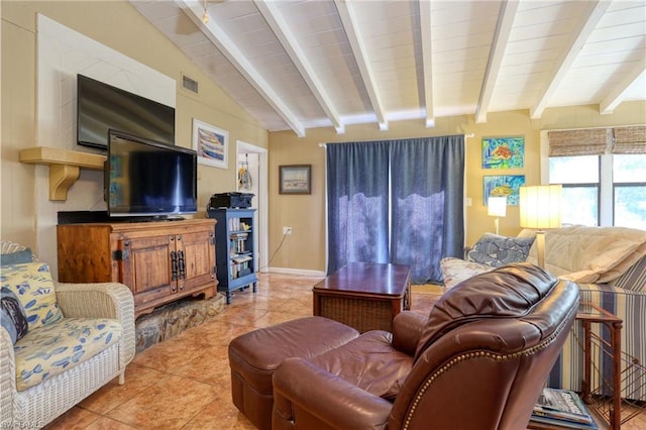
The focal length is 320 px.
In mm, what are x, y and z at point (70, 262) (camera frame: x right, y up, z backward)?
(-1896, -360, -2373)

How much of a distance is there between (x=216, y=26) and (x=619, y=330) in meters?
3.76

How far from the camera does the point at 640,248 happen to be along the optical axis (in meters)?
1.69

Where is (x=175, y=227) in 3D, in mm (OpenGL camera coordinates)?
(-1311, -112, -2805)

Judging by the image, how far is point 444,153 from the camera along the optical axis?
14.6 ft

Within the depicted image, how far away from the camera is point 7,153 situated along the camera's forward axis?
7.03ft

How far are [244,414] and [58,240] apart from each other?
2003mm

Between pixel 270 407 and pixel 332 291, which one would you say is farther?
pixel 332 291

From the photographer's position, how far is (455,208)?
14.5 ft

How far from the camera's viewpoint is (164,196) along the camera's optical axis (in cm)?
292

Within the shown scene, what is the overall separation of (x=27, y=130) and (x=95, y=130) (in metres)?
0.42

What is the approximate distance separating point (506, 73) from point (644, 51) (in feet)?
3.85

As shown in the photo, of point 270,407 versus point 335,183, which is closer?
point 270,407

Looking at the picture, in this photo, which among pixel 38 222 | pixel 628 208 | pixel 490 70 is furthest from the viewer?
pixel 628 208

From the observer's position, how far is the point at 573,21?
2.78 metres

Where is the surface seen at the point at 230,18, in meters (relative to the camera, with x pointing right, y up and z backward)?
(-0.88, 1.88, -3.03)

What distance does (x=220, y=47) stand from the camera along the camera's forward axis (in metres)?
3.28

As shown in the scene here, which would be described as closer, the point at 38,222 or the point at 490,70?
the point at 38,222

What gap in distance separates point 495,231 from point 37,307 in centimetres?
477

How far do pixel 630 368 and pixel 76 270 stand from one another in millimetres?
3551

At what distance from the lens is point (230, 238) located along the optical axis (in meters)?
3.86

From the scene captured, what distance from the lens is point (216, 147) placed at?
13.5 feet

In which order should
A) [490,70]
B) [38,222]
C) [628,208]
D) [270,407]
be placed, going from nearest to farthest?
[270,407]
[38,222]
[490,70]
[628,208]
